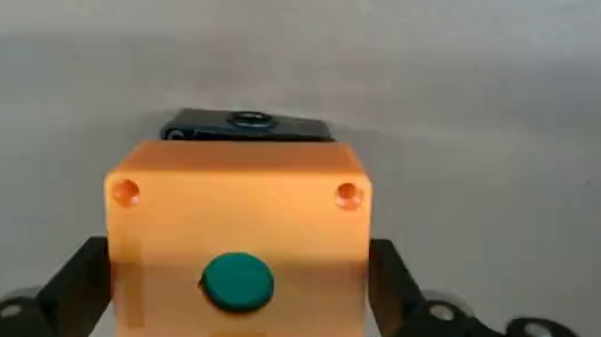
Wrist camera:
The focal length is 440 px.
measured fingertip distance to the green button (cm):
2.7
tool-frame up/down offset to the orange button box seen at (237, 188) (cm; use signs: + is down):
-3.0
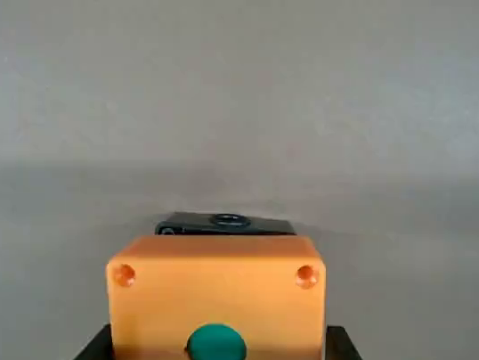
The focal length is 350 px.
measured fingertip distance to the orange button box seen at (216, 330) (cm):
3.6
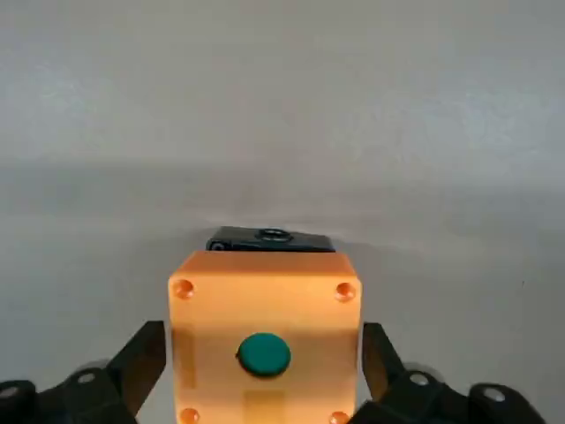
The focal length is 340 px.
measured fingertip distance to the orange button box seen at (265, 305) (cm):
2.6
